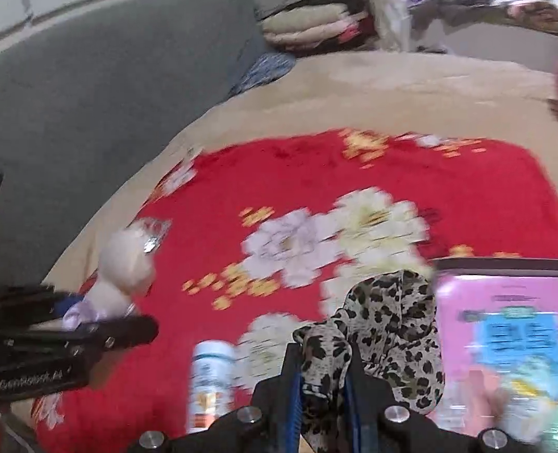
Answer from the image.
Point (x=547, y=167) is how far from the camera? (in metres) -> 0.509 m
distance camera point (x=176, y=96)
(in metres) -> 1.103 m
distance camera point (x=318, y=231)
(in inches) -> 19.8 in
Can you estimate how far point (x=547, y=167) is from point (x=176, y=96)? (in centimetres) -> 118.9 cm
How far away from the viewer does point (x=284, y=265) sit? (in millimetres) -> 467 mm
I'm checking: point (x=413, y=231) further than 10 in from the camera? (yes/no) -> yes
